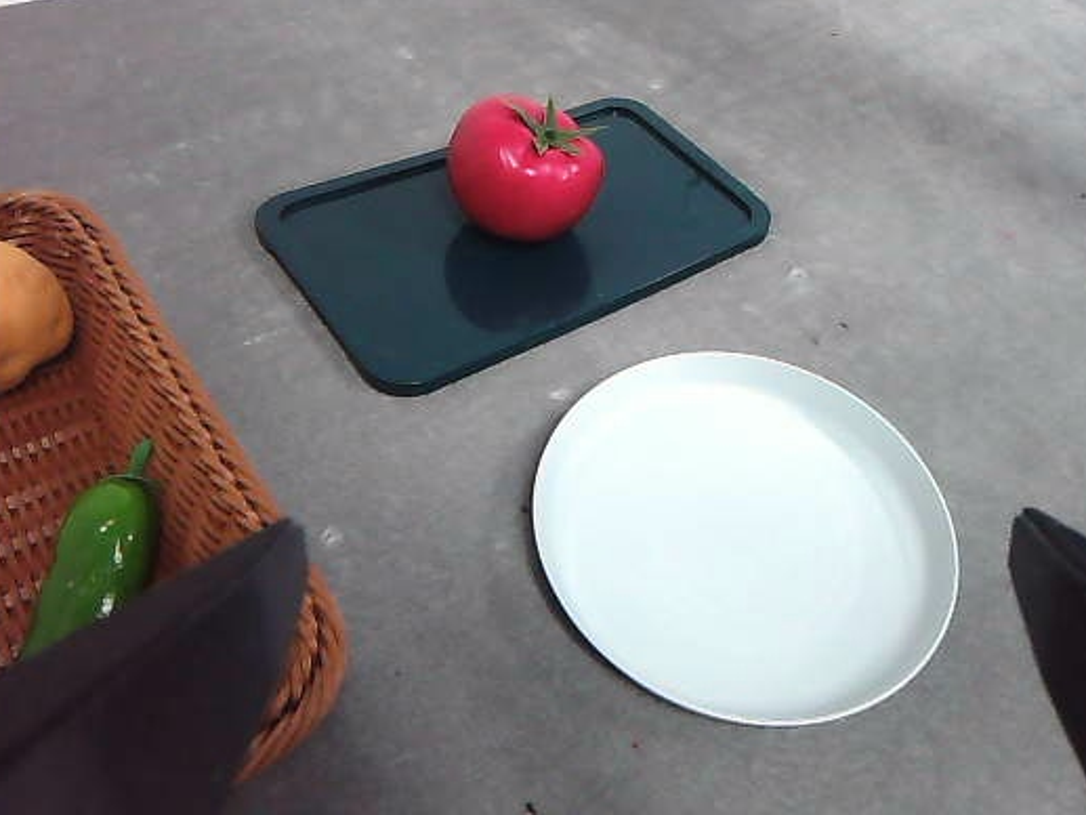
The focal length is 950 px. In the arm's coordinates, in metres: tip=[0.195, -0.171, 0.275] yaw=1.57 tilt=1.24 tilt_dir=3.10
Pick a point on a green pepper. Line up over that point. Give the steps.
Green pepper: at (101, 542)
Spot straight below the gripper: below the image
Offset right in the image ~ -0.177 m
Offset up in the image ~ 0.135 m
Image right, in the arm's axes = (cos(yaw), sin(yaw)) = (cos(1.57), sin(1.57)) = (0.001, 1.000)
Image up, in the arm's axes = (-sin(yaw), cos(yaw)) = (-1.000, 0.001)
Move = offset right * image right + offset up * image up = -0.177 * (0.001, 1.000) + 0.135 * (-1.000, 0.001) = (-0.135, -0.177) m
New position = tip + move = (0.195, -0.171) + (-0.135, -0.177) = (0.060, -0.348) m
Length of the move = sqrt((-0.135)**2 + (-0.177)**2) = 0.223 m
Lined up to begin with (within 0.02 m)? 0.223 >= 0.02, so no
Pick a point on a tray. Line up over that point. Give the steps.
Tray: at (398, 301)
Spot straight below the gripper: below the image
Offset right in the image ~ -0.113 m
Offset up in the image ~ 0.314 m
Image right, in the arm's axes = (cos(yaw), sin(yaw)) = (cos(1.57), sin(1.57)) = (0.001, 1.000)
Image up, in the arm's axes = (-sin(yaw), cos(yaw)) = (-1.000, 0.001)
Move = offset right * image right + offset up * image up = -0.113 * (0.001, 1.000) + 0.314 * (-1.000, 0.001) = (-0.314, -0.113) m
New position = tip + move = (0.195, -0.171) + (-0.314, -0.113) = (-0.119, -0.284) m
Length of the move = sqrt((-0.314)**2 + (-0.113)**2) = 0.334 m
Lined up to begin with (within 0.02 m)? 0.334 >= 0.02, so no
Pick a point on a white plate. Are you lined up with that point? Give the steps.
White plate: at (746, 534)
Spot straight below the gripper: below the image
Offset right in the image ~ 0.066 m
Offset up in the image ~ 0.192 m
Image right, in the arm's axes = (cos(yaw), sin(yaw)) = (cos(1.57), sin(1.57)) = (0.001, 1.000)
Image up, in the arm's axes = (-sin(yaw), cos(yaw)) = (-1.000, 0.001)
Move = offset right * image right + offset up * image up = 0.066 * (0.001, 1.000) + 0.192 * (-1.000, 0.001) = (-0.192, 0.066) m
New position = tip + move = (0.195, -0.171) + (-0.192, 0.066) = (0.003, -0.105) m
Length of the move = sqrt((-0.192)**2 + 0.066**2) = 0.203 m
Lined up (within 0.02 m)? 0.203 >= 0.02, so no
